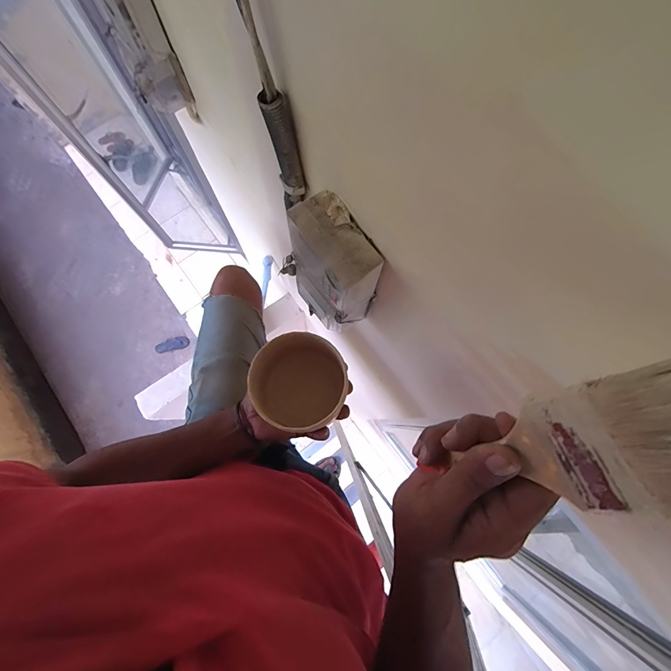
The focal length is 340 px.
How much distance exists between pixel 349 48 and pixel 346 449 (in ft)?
4.245

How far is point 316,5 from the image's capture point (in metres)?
0.329

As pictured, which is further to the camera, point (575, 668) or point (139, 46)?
point (575, 668)

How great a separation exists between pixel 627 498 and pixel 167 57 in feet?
2.575

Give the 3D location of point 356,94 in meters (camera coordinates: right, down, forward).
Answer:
(0.026, -0.300, 0.426)

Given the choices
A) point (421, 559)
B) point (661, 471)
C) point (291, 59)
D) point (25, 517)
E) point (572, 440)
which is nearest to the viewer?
point (661, 471)

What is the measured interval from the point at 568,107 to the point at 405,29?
0.269 metres

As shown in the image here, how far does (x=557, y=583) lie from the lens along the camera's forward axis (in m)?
0.734

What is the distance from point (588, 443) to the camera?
0.541 feet

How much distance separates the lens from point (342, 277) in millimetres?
375

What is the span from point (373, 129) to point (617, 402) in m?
0.455

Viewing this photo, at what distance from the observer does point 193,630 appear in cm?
18.2

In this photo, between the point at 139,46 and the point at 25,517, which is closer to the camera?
the point at 25,517

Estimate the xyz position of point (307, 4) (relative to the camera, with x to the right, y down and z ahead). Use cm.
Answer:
(-2.6, -31.1, 32.2)

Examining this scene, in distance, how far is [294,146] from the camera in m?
0.388

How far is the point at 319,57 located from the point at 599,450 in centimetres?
43.2

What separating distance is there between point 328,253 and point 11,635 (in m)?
0.341

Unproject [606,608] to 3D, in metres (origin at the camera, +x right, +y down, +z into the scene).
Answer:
(0.476, 0.480, 0.601)

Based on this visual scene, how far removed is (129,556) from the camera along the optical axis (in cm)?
20.7

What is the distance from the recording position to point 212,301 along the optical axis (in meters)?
0.641

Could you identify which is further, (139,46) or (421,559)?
(139,46)

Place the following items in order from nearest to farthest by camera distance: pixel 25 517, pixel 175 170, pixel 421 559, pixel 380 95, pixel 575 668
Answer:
1. pixel 25 517
2. pixel 421 559
3. pixel 380 95
4. pixel 575 668
5. pixel 175 170

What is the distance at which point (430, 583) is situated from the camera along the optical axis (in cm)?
26.0
